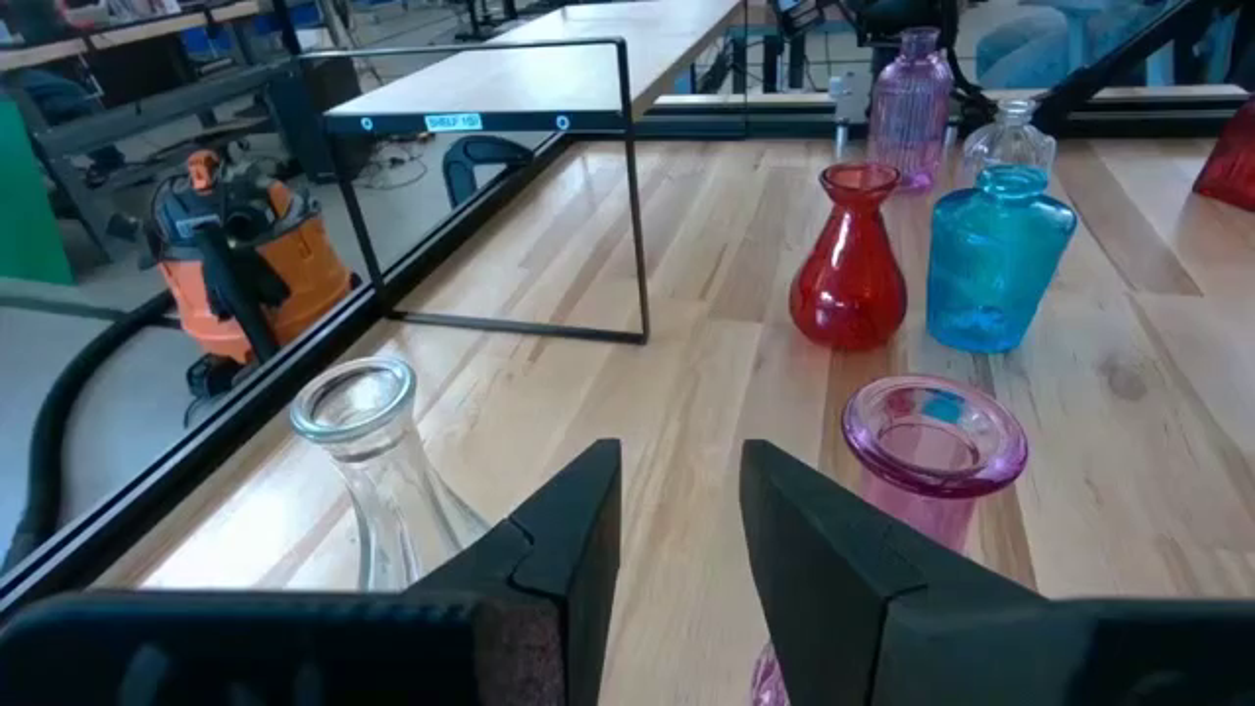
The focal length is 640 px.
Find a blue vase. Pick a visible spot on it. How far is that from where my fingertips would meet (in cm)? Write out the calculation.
Where the fingertips would meet: at (690, 469), depth ≈ 11.0 cm
Blue vase: at (1004, 226), depth ≈ 33.1 cm
Ahead = object depth − fingertip depth = 33.1 − 11.0 = 22.1 cm
Right of the fingertips ≈ 18.6 cm
Down from the fingertips ≈ -8.8 cm
Distance = √(ahead² + right² + down²) = √(22.1² + 18.6² + (-8.8)²) = 30.2 cm
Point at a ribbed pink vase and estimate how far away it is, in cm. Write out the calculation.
Position in the image: (916, 79)
Opposite edges: (873, 102), (947, 112)
Size in pixels = √((947 − 873)² + (112 − 102)²) = 75 px
Real size ≈ 6.1 cm
Distance = focal length × real size / size in pixels = 640 × 6.1 / 75 = 52.1 cm
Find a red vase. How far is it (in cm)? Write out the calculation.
Position in the image: (848, 295)
Opposite edges: (848, 165), (848, 348)
Size in pixels = 348 − 165 = 183 px
Real size ≈ 10.4 cm
Distance = focal length × real size / size in pixels = 640 × 10.4 / 183 = 36.4 cm
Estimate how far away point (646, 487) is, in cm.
31.4
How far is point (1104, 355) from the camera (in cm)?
36.0
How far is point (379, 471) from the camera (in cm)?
18.0
